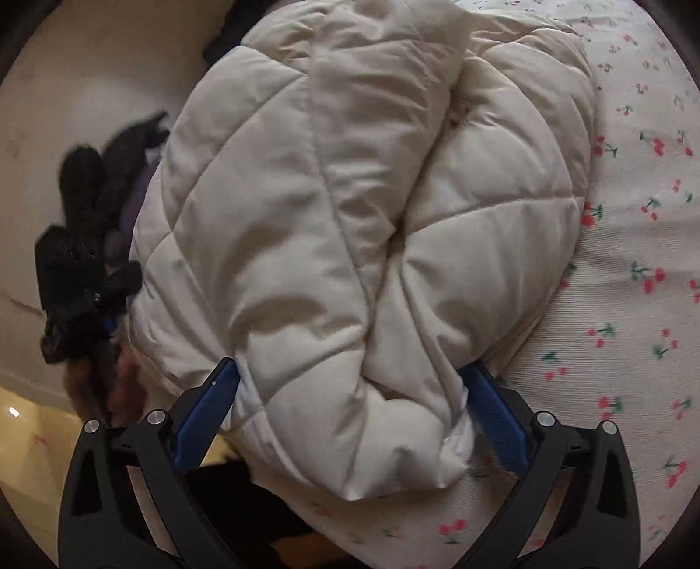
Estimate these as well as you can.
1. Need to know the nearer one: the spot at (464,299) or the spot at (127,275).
spot at (464,299)
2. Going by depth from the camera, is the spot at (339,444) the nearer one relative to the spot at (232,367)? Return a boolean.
true
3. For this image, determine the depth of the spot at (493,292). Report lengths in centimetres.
8.9
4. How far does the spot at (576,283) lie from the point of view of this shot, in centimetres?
8.7
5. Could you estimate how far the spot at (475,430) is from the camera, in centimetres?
9.3
